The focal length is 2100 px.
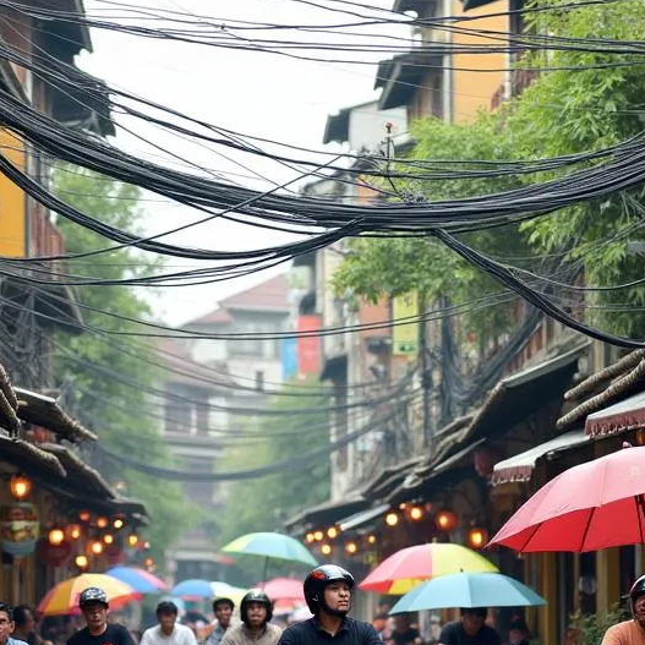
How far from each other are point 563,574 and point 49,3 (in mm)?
15628

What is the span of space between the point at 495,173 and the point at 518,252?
56.8ft

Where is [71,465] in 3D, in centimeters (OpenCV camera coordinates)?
(-360, 205, 2998)

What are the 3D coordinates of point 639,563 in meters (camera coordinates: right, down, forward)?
(3.64, 2.77, 24.15)

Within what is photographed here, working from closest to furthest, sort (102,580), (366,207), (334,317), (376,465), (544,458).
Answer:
(366,207)
(544,458)
(102,580)
(376,465)
(334,317)

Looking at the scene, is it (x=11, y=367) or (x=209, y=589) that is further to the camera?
(x=209, y=589)

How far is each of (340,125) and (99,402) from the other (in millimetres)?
19085

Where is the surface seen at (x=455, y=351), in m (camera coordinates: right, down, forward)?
(2.58, 0.57, 40.78)

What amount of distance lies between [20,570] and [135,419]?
79.0 feet

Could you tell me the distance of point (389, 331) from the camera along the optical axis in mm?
61027

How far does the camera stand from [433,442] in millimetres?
36490

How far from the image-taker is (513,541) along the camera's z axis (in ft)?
47.4

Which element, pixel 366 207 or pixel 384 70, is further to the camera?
pixel 384 70

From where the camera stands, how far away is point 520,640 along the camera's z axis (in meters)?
21.7

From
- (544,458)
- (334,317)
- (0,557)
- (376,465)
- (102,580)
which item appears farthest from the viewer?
(334,317)

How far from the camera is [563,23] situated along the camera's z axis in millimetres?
26033

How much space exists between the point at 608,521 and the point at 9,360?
62.2 feet

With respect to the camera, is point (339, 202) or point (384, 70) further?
point (384, 70)

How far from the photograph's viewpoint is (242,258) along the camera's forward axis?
48.4 ft

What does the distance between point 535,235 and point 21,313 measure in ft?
44.0

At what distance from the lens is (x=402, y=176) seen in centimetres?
1437

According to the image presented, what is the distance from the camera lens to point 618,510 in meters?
14.7

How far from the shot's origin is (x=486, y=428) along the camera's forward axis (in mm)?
28048
